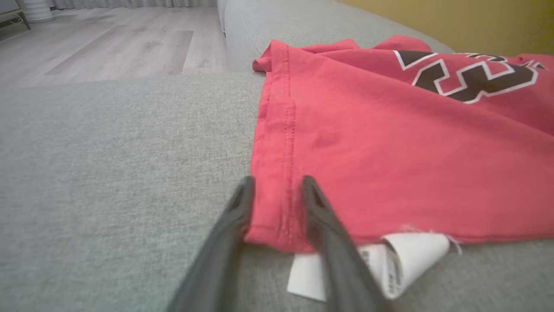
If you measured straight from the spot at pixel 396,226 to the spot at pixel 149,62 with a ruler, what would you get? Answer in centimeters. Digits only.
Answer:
150.3
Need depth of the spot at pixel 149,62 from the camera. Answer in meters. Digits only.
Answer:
1.208
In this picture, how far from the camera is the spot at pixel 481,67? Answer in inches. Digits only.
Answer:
6.2
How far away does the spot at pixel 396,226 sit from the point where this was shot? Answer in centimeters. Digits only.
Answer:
9.8
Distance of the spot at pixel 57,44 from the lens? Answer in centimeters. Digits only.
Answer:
138.8
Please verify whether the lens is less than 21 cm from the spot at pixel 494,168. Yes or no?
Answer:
Yes.
